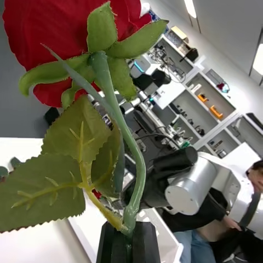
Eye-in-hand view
> Give an estimate of the distance between pixel x=19, y=98 and pixel x=46, y=112. In metres, please.
Around 0.30m.
> For my depth test, please say which of pixel x=196, y=68 and pixel x=46, y=112 is the farther object.
Pixel x=196, y=68.
> How far away does pixel x=209, y=58 sit from the point where this was shot in metres?
Around 5.47m.
> Now determine: pixel x=19, y=98 or pixel x=195, y=67, which is farther from the camera?
Pixel x=195, y=67.
> Which has the larger depth value, pixel x=146, y=71 or pixel x=195, y=86?
Pixel x=195, y=86.
> Could you tell me how far apart pixel x=146, y=71 and pixel x=196, y=68 really are in metres?
Around 3.97m.
